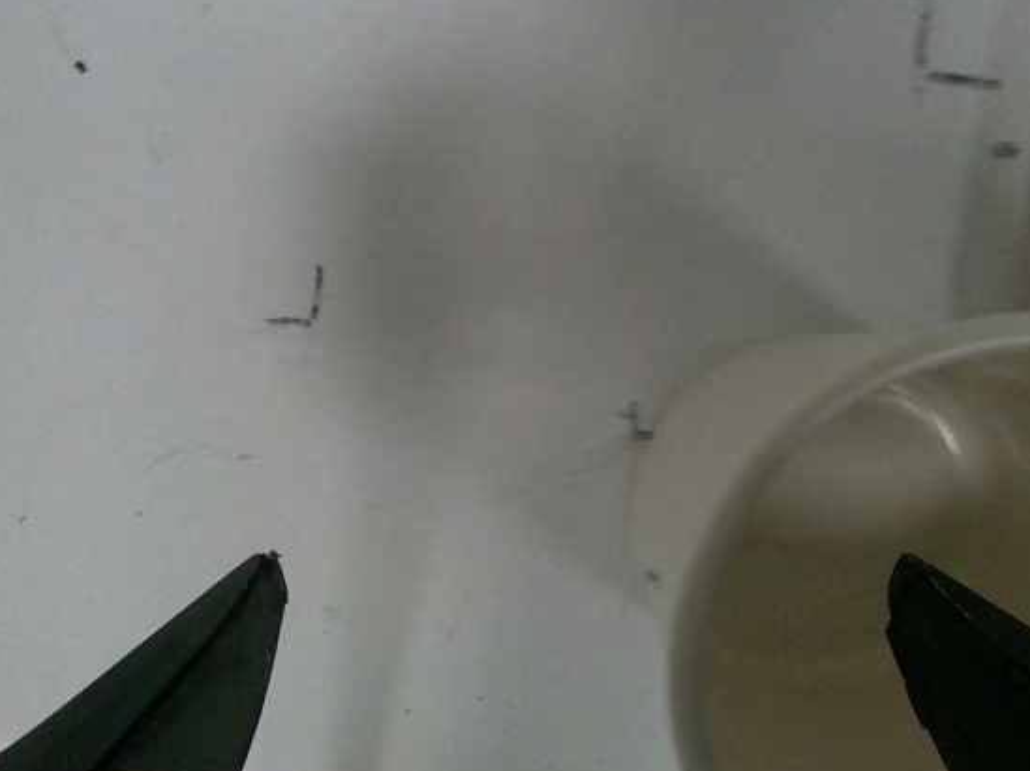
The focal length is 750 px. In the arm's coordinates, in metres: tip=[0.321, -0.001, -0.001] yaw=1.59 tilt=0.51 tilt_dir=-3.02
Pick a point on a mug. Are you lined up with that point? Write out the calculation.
Mug: at (878, 550)
Where the gripper would land: (554, 474)
Offset right in the image ≈ 0.078 m
Offset up in the image ≈ -0.016 m
Image right, in the arm's axes = (cos(yaw), sin(yaw)) = (cos(1.59), sin(1.59)) = (-0.019, 1.000)
Image up, in the arm's axes = (-sin(yaw), cos(yaw)) = (-1.000, -0.019)
Move = offset right × image right + offset up × image up = 0.078 × (-0.019, 1.000) + (-0.016) × (-1.000, -0.019) = (0.015, 0.078) m
Target = tip + move = (0.321, -0.001) + (0.015, 0.078) = (0.336, 0.077) m
Distance to move = √(0.015² + 0.078²) = 0.079 m
Lined up (within 0.02 m)? 0.079 ≥ 0.02, so no
